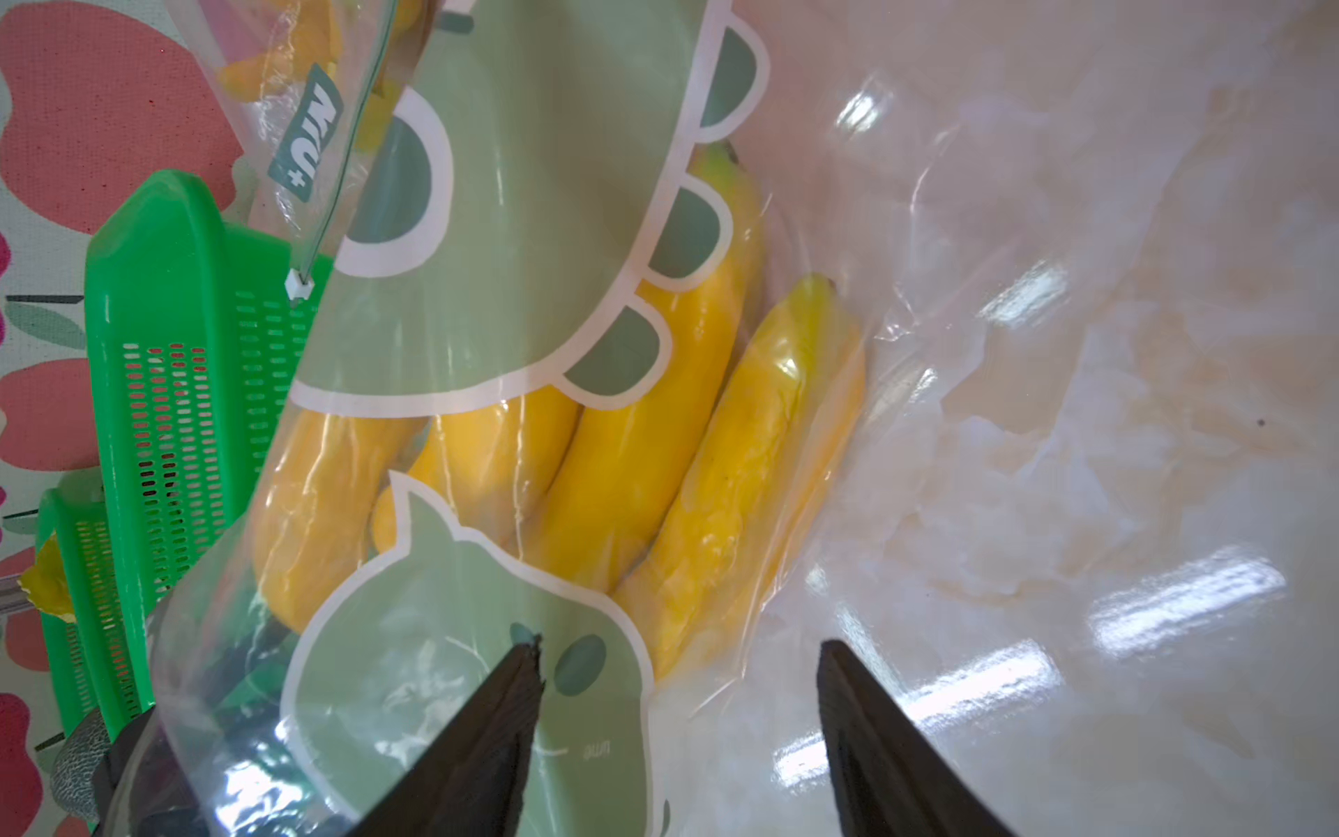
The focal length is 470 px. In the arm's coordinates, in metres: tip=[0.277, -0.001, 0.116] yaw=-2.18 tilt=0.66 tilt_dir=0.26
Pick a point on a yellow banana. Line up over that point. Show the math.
Yellow banana: at (490, 457)
Going straight down, the gripper lands at: (807, 531)
Offset right in the picture ~ -0.052 m
Offset up in the picture ~ 0.037 m
Picture right, in the arm's axes = (cos(yaw), sin(yaw)) = (cos(-2.18), sin(-2.18)) = (-0.572, -0.820)
Picture up, in the arm's axes = (-sin(yaw), cos(yaw)) = (0.820, -0.572)
Move = offset right * picture right + offset up * picture up = -0.052 * (-0.572, -0.820) + 0.037 * (0.820, -0.572) = (0.060, 0.021) m
Goal = tip + move = (0.277, -0.001) + (0.060, 0.021) = (0.337, 0.020) m
Distance to move = sqrt(0.060**2 + 0.021**2) = 0.064 m
Lined up before the move (within 0.02 m)? 0.064 >= 0.02, so no
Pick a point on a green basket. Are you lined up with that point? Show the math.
Green basket: at (225, 350)
Going straight down, the gripper lands at: (807, 531)
Offset right in the picture ~ -0.270 m
Offset up in the picture ~ 0.067 m
Picture right, in the arm's axes = (cos(yaw), sin(yaw)) = (cos(-2.18), sin(-2.18)) = (-0.572, -0.820)
Picture up, in the arm's axes = (-sin(yaw), cos(yaw)) = (0.820, -0.572)
Move = offset right * picture right + offset up * picture up = -0.270 * (-0.572, -0.820) + 0.067 * (0.820, -0.572) = (0.209, 0.183) m
Goal = tip + move = (0.277, -0.001) + (0.209, 0.183) = (0.486, 0.182) m
Distance to move = sqrt(0.209**2 + 0.183**2) = 0.278 m
Lined up (within 0.02 m)? 0.278 >= 0.02, so no
